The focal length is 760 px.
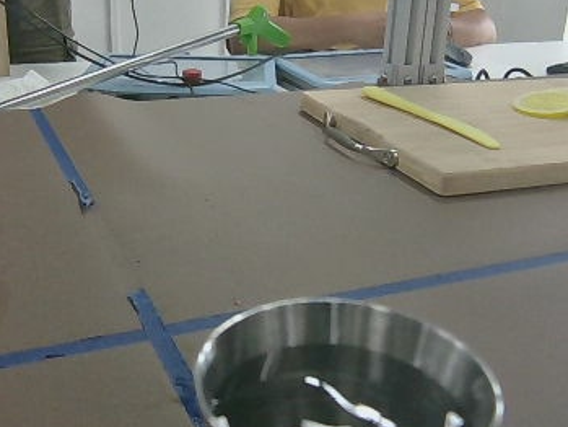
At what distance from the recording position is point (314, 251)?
437 millimetres

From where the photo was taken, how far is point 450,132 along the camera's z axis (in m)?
0.61

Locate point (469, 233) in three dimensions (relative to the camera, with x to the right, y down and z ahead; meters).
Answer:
(0.115, 0.012, 0.473)

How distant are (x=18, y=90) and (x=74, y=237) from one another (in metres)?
0.67

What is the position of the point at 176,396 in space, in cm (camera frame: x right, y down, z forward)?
(-4.3, 7.3, 30.5)

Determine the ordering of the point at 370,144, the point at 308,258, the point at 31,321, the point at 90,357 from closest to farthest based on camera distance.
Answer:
1. the point at 90,357
2. the point at 31,321
3. the point at 308,258
4. the point at 370,144

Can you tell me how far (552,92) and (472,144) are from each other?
178mm

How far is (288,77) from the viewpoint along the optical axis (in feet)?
4.11

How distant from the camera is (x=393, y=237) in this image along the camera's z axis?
0.46 metres

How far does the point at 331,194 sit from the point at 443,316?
166 mm

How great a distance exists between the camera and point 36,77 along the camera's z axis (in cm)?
106.7

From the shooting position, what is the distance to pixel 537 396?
320 mm

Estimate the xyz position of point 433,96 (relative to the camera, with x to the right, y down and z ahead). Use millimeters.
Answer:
(142, -110, 718)

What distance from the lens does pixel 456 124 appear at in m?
0.61

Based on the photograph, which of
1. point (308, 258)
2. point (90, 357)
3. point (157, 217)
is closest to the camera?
point (90, 357)

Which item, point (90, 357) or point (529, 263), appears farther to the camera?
point (529, 263)

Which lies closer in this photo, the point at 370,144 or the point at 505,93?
the point at 370,144

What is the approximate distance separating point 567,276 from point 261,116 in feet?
1.13

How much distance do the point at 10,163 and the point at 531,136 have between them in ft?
1.33

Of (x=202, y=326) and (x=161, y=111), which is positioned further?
(x=161, y=111)

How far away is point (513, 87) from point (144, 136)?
385 mm

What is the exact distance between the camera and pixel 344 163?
0.58 meters

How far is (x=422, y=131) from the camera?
61.0 centimetres
